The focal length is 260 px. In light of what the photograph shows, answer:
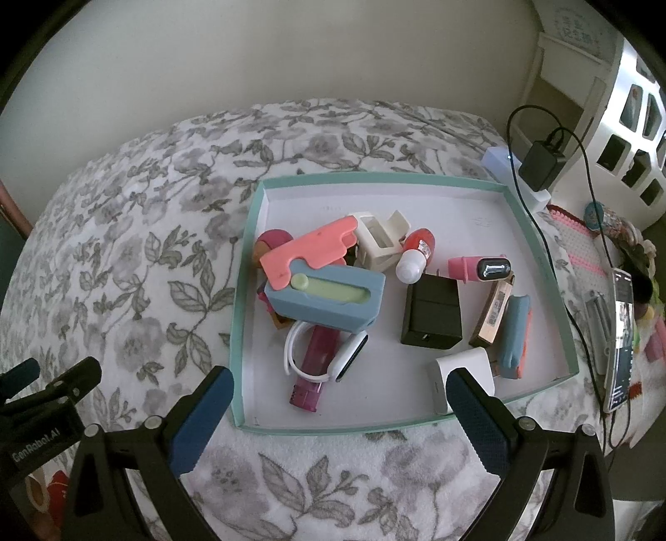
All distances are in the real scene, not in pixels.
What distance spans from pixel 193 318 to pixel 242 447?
119mm

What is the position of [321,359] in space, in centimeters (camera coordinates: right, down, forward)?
(-1.1, 4.7, 17.6)

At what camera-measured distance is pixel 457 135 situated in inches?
13.20

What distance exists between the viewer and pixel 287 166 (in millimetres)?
287

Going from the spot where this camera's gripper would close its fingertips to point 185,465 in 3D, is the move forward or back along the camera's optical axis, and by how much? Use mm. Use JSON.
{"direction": "back", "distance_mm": 71}

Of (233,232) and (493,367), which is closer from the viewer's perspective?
(493,367)

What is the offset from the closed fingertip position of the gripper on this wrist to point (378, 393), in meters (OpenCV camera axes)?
(0.029, 0.037, 0.047)

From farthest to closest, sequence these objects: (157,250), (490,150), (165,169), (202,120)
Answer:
(202,120)
(165,169)
(490,150)
(157,250)

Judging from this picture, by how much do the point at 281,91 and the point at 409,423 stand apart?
58.1 cm

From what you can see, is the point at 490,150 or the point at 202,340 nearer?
the point at 202,340

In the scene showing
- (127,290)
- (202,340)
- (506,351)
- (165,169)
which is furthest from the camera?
(165,169)

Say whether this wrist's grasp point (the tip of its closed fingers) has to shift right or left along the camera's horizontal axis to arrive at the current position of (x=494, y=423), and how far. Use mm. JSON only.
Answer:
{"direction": "right", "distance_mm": 50}

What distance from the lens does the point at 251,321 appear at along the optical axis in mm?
198

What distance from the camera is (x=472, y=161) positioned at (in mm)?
301

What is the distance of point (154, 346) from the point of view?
7.56 inches

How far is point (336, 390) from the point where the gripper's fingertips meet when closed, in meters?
0.059

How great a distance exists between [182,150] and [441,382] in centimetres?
49.3

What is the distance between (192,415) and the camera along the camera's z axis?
70mm

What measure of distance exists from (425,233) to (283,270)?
0.125 metres

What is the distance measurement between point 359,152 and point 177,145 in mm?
339

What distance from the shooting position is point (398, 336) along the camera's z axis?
0.636 feet

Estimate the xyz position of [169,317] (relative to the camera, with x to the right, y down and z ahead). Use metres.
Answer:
(-0.160, 0.023, 0.205)

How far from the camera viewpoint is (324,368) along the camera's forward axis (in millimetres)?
175

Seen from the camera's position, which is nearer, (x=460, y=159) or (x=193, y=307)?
(x=193, y=307)

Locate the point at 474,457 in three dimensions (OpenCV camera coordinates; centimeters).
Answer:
(10.7, 12.9, 14.9)

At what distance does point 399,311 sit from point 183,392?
0.194 meters

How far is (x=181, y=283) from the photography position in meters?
0.220
